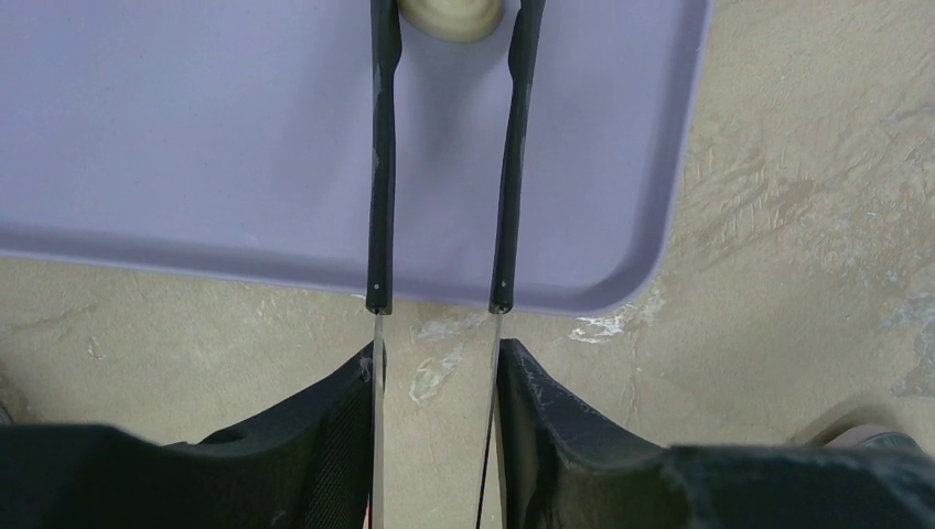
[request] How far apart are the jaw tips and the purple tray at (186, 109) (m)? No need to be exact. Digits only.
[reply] 0.13
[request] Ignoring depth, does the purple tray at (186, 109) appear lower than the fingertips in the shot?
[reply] no
